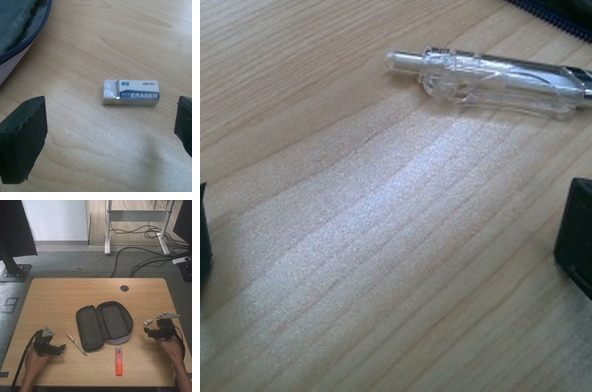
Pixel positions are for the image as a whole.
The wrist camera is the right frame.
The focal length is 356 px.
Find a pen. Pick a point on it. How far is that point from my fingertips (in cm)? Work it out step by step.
Where the fingertips would meet: at (391, 202), depth ≈ 11.2 cm
Pen: at (543, 80), depth ≈ 11.0 cm
Ahead = object depth - fingertip depth = 11.0 - 11.2 = -0.2 cm
Right of the fingertips ≈ 4.8 cm
Down from the fingertips ≈ -3.8 cm
Total distance = √(ahead² + right² + down²) = √((-0.2)² + 4.8² + (-3.8)²) = 6.1 cm
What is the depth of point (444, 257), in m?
0.097
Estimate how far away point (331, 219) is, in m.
0.101
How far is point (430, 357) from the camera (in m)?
0.088
